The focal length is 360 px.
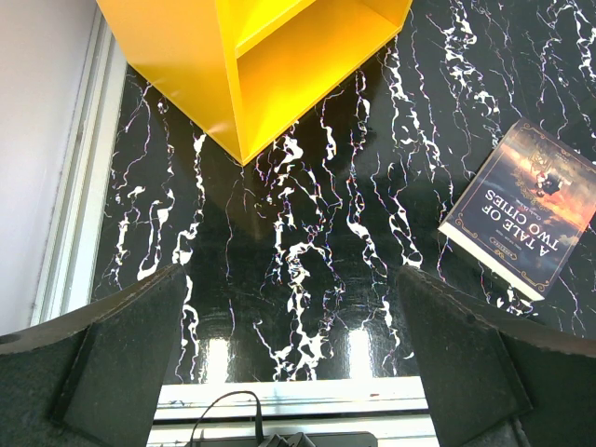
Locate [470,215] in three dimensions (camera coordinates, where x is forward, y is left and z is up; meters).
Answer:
(0.445, -0.211, 0.014)

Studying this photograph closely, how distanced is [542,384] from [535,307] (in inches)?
17.79

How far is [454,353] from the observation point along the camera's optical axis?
0.098m

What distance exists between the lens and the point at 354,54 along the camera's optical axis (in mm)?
539

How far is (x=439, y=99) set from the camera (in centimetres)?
53.4

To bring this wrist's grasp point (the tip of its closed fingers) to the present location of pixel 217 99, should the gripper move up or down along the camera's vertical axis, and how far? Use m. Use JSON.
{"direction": "up", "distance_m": 0.153}

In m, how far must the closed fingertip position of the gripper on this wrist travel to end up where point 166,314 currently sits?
0.052

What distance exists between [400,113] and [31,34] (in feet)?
1.559

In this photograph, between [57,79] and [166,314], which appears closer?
[166,314]

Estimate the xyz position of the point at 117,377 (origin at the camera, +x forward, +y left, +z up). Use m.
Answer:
(0.091, 0.046, -0.038)

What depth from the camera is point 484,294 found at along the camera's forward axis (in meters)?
0.440

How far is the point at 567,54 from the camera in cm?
57.7

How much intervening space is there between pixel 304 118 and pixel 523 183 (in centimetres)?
30.2

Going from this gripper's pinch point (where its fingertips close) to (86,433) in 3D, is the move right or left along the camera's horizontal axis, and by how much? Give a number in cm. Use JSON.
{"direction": "left", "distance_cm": 4.5}

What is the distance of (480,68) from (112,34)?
56.7cm

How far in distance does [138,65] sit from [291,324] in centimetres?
40.1

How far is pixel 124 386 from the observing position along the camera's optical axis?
0.309 feet

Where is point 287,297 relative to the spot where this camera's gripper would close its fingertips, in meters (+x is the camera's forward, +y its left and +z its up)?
(0.277, 0.012, -0.064)

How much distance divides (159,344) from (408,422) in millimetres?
363

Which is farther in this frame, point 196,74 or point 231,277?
point 231,277

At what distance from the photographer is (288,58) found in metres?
0.526

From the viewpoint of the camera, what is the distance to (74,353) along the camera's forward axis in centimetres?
7.2

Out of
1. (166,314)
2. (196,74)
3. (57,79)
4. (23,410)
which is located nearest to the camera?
(23,410)

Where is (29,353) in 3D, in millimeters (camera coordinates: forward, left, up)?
(61, 46, -21)

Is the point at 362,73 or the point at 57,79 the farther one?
the point at 362,73

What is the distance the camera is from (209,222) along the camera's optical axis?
45.2 centimetres

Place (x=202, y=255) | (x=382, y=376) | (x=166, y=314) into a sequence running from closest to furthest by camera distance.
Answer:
(x=166, y=314) → (x=382, y=376) → (x=202, y=255)
